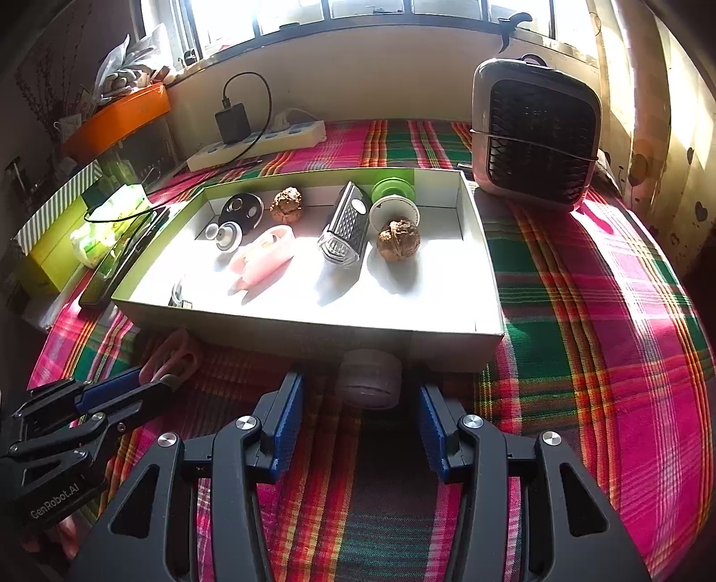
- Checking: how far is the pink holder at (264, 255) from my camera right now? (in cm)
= 17.7
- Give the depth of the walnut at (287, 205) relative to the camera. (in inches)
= 7.8
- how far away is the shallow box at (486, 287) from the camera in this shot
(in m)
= 0.123
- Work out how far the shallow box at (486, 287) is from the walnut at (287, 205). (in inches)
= 6.1
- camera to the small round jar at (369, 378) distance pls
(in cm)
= 10.5
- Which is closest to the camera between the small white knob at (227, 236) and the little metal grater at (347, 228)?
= little metal grater
